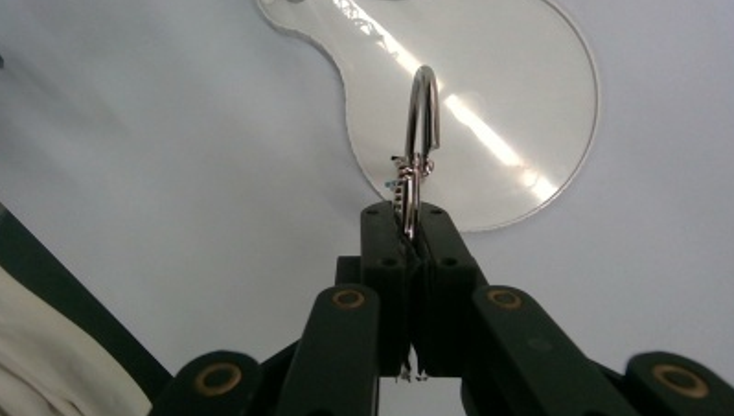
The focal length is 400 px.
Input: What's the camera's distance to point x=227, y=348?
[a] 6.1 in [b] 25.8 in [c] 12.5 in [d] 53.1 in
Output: c
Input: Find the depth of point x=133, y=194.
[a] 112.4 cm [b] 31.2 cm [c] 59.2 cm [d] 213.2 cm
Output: b
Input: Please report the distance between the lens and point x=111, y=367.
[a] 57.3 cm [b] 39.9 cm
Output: b
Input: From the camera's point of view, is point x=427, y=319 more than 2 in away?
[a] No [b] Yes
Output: b
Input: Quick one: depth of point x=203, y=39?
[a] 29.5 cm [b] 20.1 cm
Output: a
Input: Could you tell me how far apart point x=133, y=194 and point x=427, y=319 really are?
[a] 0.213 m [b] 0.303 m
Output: b
